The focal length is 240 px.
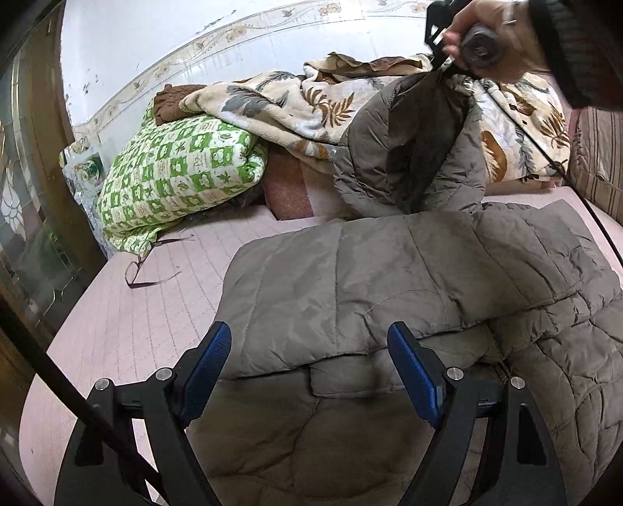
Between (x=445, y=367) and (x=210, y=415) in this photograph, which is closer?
(x=445, y=367)

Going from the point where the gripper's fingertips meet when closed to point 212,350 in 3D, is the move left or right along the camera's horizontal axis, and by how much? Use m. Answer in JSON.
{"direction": "left", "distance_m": 0.041}

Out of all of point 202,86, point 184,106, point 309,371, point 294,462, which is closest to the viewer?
point 294,462

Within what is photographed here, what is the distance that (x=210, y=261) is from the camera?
1.290ft

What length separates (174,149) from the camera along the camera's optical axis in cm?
37.8

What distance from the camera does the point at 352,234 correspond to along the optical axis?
9.24 inches

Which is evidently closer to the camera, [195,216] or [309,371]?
[309,371]

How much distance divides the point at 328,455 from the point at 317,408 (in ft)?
0.122

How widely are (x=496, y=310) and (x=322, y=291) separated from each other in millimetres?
132

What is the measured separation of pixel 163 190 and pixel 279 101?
301 millimetres

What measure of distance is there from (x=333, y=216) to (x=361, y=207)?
0.175m

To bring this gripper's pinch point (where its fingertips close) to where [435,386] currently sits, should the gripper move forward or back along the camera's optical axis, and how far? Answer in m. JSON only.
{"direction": "back", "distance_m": 0.066}

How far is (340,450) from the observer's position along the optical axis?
112 mm

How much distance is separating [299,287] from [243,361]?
0.237ft

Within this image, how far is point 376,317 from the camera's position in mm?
147

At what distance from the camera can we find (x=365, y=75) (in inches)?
17.16

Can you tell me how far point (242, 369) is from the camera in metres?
0.157

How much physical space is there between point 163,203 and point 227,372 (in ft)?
1.365

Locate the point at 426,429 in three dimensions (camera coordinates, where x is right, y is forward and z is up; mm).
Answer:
(73, 110, -106)

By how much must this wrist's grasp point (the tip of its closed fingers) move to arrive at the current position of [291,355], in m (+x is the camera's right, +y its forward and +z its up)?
(-0.012, 0.019, -0.028)

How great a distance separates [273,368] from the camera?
0.501ft

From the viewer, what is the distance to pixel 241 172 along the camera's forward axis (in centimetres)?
37.9

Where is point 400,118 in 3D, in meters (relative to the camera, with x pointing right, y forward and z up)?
(0.138, 0.305, 0.217)

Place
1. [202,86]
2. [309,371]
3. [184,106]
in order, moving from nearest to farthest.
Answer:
[309,371]
[184,106]
[202,86]

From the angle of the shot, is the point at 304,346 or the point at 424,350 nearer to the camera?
the point at 424,350

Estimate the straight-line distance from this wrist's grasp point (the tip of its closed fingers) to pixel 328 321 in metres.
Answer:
0.027

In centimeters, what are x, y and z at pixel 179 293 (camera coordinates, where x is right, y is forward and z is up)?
(-20.8, 33.9, -5.3)
